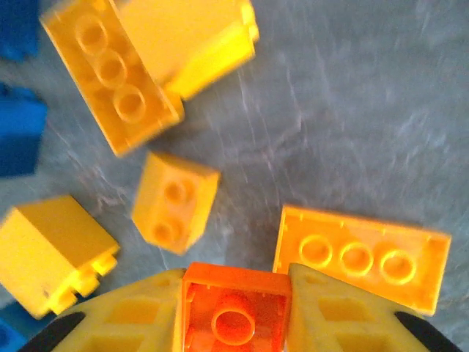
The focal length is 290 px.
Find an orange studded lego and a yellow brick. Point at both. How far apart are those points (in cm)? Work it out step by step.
Orange studded lego: pixel (396, 262), depth ≈ 11.3 cm
Yellow brick: pixel (56, 249), depth ≈ 11.6 cm
Difference in the image plane ≈ 13.8 cm
Depth difference = 11.6 - 11.3 = 0.3 cm
Total distance = sqrt(difference in the image plane^2 + depth difference^2) = sqrt(13.8^2 + 0.3^2) = 13.8 cm
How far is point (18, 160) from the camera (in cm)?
13.9
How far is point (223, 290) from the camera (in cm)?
8.5
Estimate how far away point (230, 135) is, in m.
0.131
